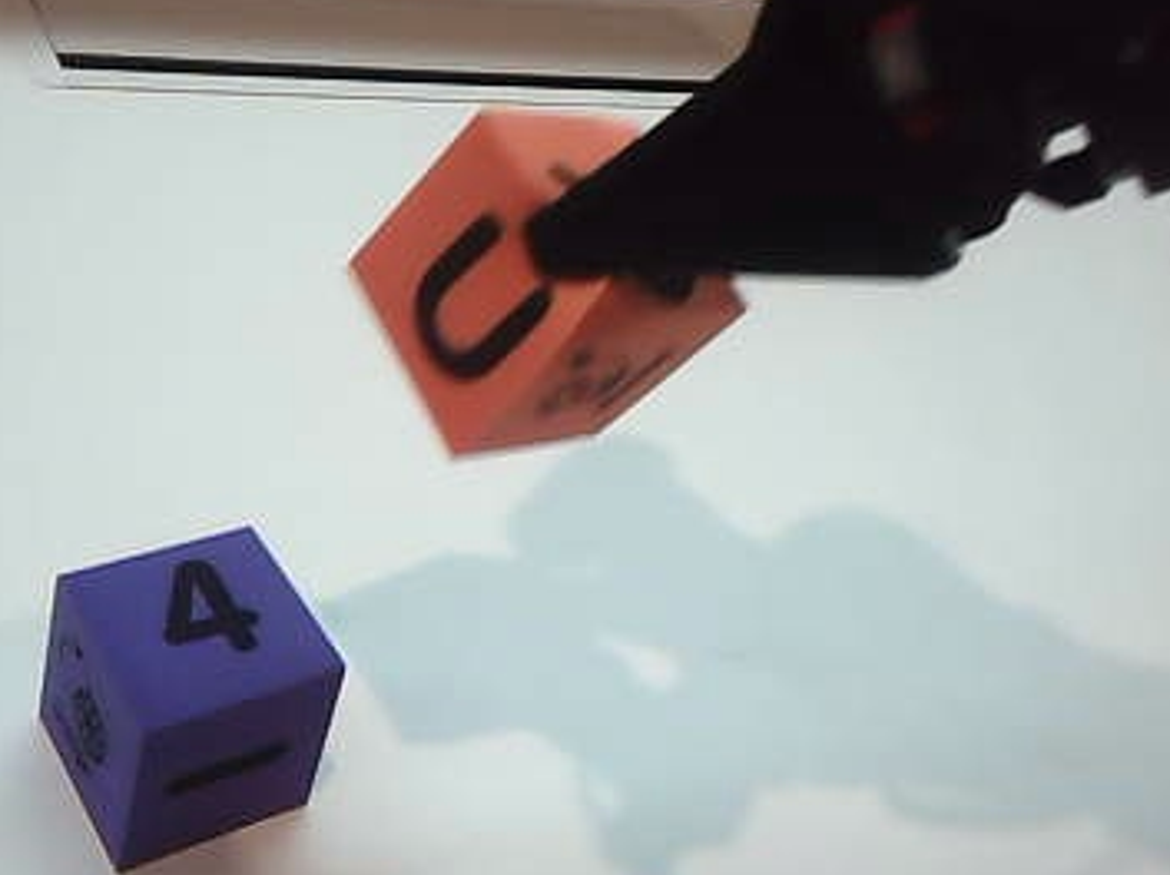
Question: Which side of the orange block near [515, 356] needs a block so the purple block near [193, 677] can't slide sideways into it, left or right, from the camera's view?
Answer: left

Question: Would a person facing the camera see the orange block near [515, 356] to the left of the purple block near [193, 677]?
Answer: yes

